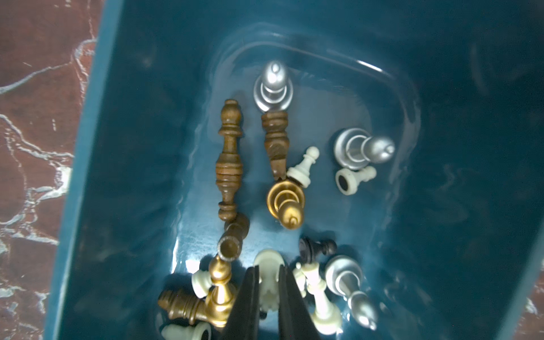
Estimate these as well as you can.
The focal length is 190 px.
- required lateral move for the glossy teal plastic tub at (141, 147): left
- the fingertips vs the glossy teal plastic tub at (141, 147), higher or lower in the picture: lower
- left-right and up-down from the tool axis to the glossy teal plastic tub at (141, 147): left by 56 millimetres and up by 58 millimetres
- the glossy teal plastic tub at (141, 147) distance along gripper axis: 15 millimetres
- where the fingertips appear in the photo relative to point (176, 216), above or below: below
